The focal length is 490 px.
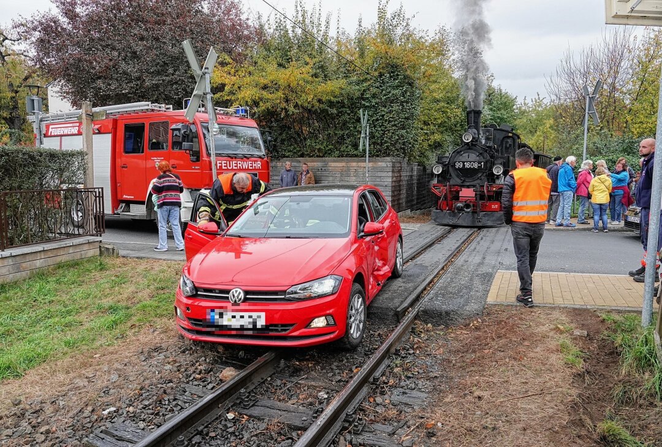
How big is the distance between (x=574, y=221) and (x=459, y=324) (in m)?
11.5

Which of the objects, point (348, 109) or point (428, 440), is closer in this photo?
point (428, 440)

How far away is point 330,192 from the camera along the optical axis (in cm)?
609

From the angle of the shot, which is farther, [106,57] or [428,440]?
[106,57]

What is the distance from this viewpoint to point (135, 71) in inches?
711

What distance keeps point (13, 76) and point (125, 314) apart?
33.0 metres

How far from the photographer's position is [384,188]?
1552cm

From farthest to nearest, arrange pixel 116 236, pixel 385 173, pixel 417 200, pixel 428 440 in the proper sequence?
pixel 417 200 → pixel 385 173 → pixel 116 236 → pixel 428 440

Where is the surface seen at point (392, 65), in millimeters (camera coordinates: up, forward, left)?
(5099, 15727, -1994)

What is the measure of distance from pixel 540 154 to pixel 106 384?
1934cm

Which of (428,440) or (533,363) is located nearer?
(428,440)

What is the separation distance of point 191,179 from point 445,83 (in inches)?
616

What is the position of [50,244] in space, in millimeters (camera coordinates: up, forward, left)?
(-338, 7645, 4412)

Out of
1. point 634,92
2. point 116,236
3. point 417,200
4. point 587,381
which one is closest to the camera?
point 587,381

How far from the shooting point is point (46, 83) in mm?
29656

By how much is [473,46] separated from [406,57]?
572cm

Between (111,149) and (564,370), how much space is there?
11773mm

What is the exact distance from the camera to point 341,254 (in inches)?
188

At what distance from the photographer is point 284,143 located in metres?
17.2

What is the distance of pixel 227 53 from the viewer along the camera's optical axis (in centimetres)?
1931

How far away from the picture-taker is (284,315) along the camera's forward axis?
4141 millimetres

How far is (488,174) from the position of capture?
50.6ft

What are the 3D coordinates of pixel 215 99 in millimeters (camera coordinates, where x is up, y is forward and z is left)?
(4471, 17547, 4173)
